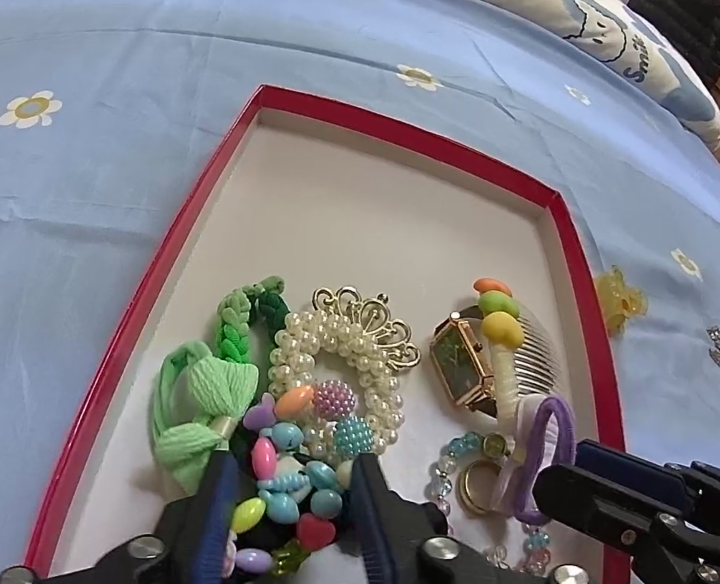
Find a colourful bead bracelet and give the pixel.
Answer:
(292, 480)

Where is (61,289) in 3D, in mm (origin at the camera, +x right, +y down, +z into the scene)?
(-126, -5, 158)

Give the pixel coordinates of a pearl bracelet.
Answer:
[313,341]

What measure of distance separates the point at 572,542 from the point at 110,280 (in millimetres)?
239

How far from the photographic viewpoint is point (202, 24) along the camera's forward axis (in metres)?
0.341

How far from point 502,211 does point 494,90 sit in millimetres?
220

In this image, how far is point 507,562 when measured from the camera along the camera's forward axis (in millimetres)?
148

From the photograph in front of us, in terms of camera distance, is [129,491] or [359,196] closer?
[129,491]

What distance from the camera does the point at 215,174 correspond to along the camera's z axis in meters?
0.197

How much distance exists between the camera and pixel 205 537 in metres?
0.073

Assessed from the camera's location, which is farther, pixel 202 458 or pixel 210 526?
pixel 202 458

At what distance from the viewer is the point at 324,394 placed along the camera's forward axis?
0.137m

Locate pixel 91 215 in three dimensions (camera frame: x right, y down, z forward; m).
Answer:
(-0.129, -0.042, 0.186)

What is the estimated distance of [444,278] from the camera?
0.757 feet

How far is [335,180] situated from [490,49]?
440mm

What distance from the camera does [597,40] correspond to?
71.9cm

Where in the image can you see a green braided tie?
[206,384]

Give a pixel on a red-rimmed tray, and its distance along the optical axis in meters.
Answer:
(575,284), 0.248 meters

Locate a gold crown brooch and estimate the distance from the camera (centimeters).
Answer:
[378, 319], 19.7 centimeters

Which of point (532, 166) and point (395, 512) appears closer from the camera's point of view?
point (395, 512)

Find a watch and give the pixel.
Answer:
(460, 362)

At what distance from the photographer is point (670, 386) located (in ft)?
0.851

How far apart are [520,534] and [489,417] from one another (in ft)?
0.177
